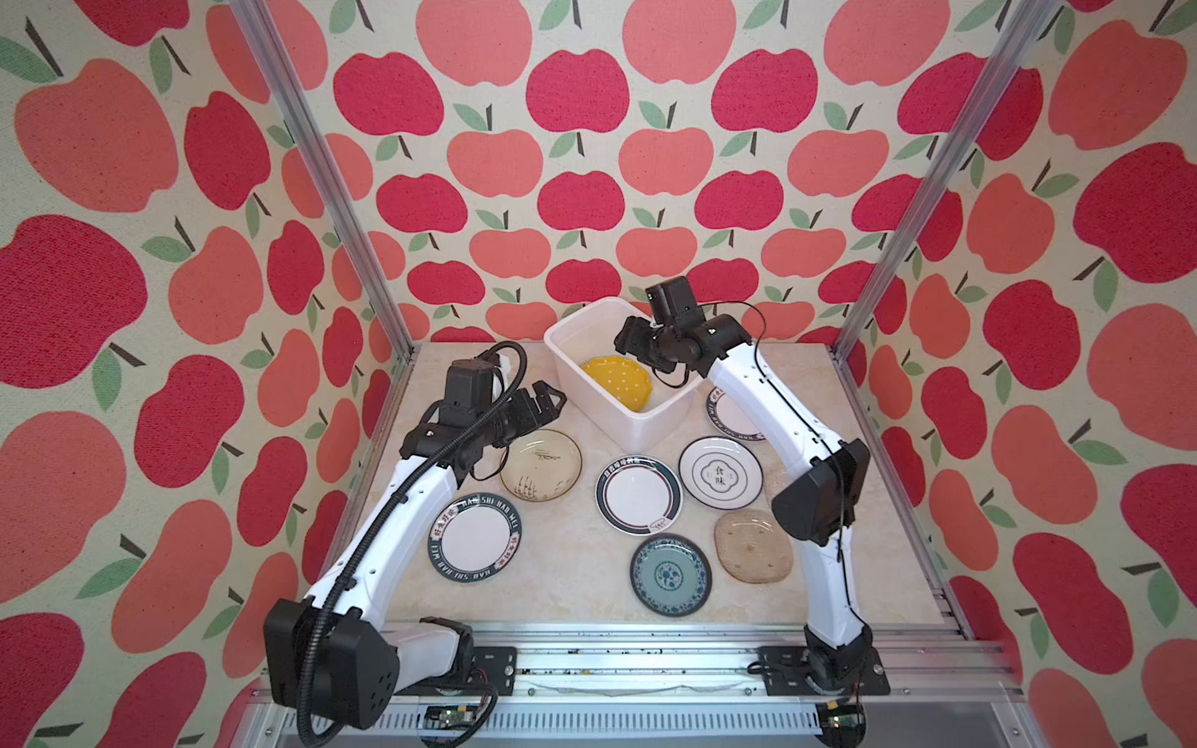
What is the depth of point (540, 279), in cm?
110.7
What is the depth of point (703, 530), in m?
0.913
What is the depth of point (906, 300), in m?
1.013
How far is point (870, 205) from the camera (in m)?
0.968
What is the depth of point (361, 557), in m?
0.440
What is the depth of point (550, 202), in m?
0.972
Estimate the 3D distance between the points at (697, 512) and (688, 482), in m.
0.064
